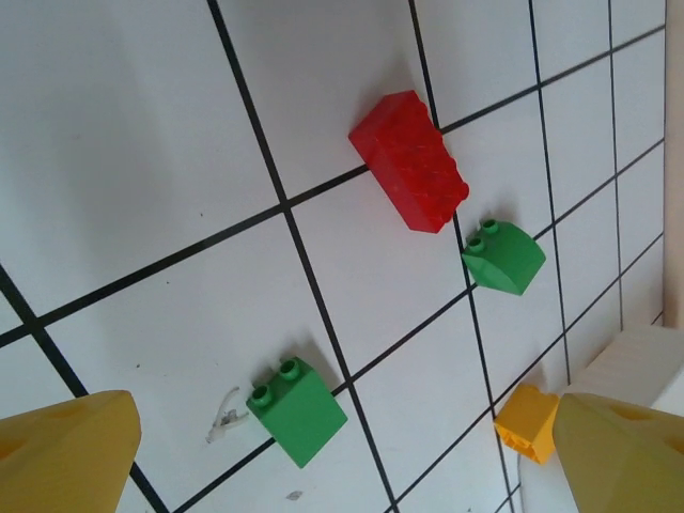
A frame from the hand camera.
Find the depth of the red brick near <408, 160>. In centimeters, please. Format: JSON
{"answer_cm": 19.1}
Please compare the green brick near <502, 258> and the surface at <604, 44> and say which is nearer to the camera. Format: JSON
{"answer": "green brick near <502, 258>"}
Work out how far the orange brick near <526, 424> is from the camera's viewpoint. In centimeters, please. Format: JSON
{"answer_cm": 29.6}
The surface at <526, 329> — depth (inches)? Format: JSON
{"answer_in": 12.4}
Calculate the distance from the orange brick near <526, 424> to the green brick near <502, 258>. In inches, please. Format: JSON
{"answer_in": 5.3}
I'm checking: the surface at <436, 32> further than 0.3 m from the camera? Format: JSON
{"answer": false}
